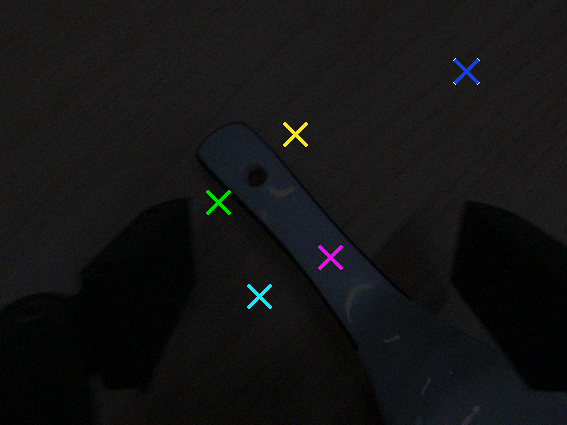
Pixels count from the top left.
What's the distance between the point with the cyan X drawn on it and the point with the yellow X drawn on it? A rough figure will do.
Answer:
49 mm
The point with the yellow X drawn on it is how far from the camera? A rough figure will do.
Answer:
115 mm
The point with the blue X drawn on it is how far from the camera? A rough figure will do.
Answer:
123 mm
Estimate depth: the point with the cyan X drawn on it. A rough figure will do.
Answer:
104 mm
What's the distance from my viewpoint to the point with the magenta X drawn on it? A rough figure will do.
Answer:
95 mm
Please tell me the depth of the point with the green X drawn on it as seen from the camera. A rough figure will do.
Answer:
109 mm
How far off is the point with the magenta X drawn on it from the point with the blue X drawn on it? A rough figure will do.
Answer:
80 mm
